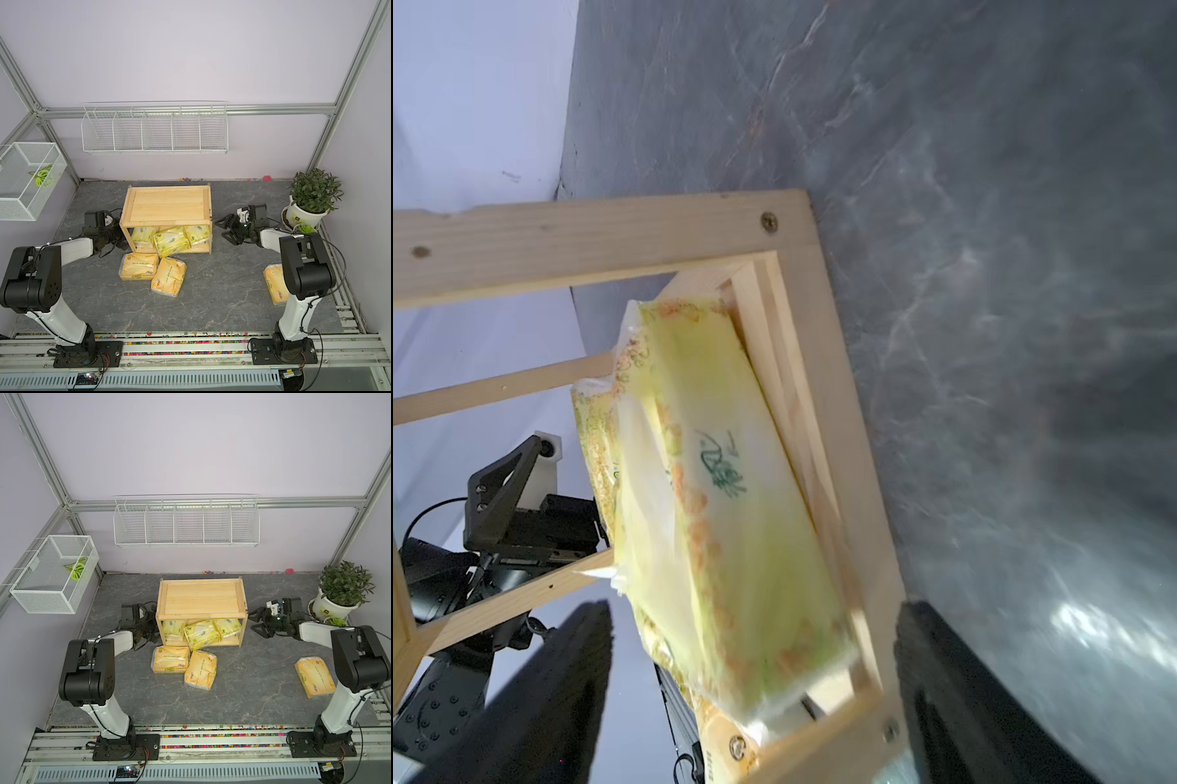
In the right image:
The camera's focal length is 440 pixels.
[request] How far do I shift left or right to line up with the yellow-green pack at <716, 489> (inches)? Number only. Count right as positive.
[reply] -0.4
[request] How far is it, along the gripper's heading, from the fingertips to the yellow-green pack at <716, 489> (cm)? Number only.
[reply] 5.0
